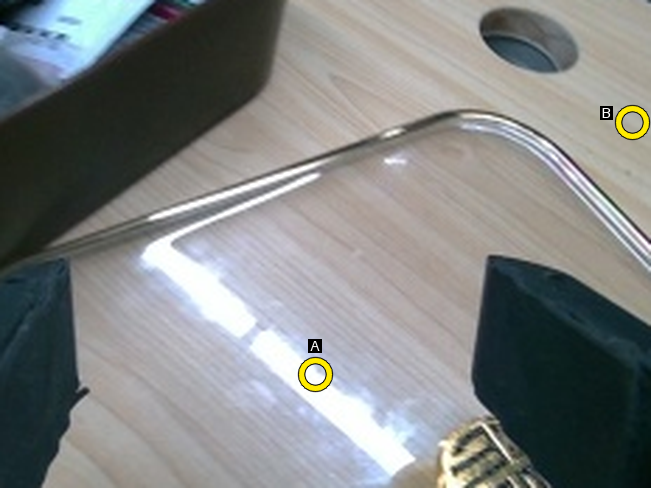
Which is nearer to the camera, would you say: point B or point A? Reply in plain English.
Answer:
Point A is nearer.
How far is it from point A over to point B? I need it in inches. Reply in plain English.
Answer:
About 8.0 inches apart.
